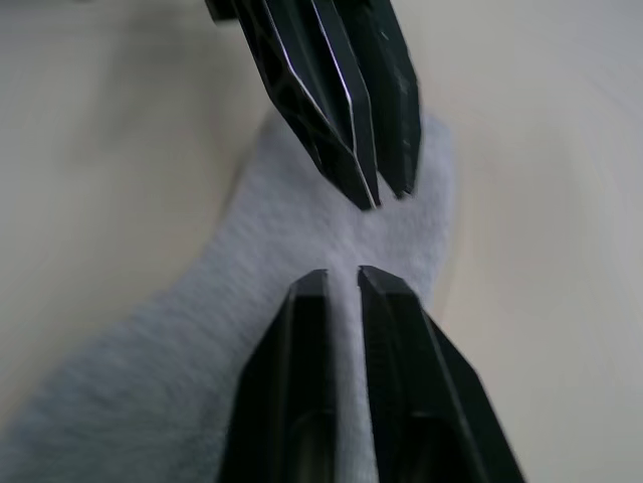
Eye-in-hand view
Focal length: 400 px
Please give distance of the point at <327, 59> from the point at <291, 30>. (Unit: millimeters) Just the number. 11
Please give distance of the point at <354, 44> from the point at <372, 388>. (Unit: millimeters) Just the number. 88
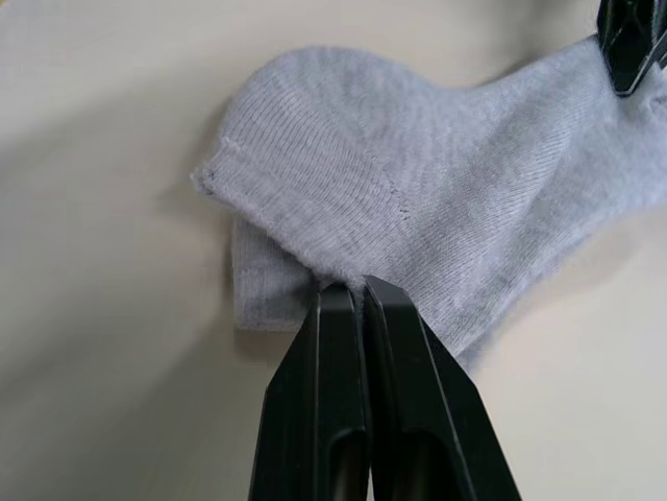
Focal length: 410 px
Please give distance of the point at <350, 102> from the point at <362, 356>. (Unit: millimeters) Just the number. 69
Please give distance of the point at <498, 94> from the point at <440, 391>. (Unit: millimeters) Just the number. 115
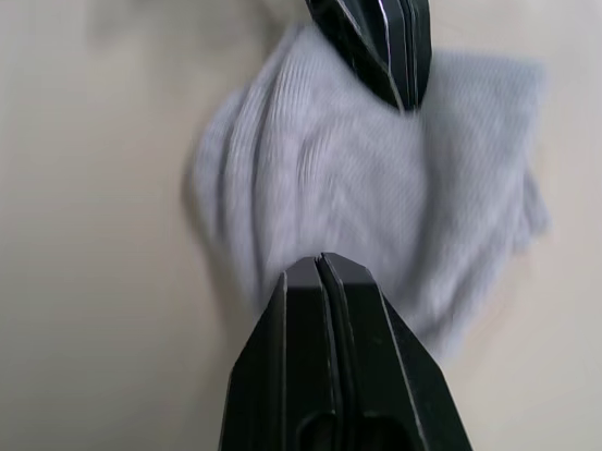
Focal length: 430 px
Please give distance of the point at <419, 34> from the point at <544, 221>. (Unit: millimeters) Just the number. 60
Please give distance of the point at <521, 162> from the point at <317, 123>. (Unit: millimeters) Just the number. 53
